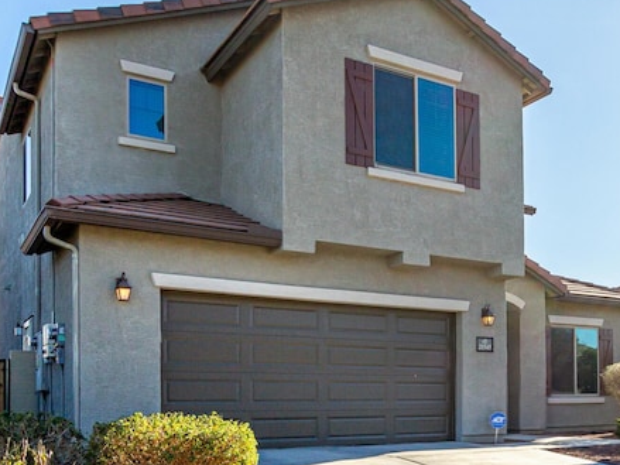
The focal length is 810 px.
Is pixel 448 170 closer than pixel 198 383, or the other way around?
pixel 198 383

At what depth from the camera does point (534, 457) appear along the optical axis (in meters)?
11.4

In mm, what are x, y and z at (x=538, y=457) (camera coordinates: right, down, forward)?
(3176, 3118, 11466)

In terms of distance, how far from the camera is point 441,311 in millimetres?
13348

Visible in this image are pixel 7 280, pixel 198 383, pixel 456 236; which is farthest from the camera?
pixel 7 280

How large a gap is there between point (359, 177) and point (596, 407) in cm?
883

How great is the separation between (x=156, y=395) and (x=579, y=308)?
413 inches

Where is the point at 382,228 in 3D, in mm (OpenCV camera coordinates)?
(1068, -64, 12106)

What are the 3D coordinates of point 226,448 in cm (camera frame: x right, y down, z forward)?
(-75, 195, 736)

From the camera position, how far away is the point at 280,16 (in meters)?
11.4

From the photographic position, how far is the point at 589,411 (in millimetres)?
17245

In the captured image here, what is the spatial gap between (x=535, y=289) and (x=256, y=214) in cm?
701

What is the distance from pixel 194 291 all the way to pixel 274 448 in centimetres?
249

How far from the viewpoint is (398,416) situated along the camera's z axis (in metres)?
12.8

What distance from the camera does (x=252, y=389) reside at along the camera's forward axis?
1127 centimetres

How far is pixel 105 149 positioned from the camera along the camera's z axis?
1240 centimetres

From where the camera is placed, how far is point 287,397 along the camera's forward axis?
38.1 ft

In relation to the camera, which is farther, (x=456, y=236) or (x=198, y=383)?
(x=456, y=236)

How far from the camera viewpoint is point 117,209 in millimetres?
10161

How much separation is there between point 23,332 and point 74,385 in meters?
5.48

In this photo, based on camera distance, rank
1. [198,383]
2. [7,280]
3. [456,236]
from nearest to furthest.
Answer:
1. [198,383]
2. [456,236]
3. [7,280]

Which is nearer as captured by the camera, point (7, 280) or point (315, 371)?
point (315, 371)

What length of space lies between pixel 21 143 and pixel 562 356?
38.3ft
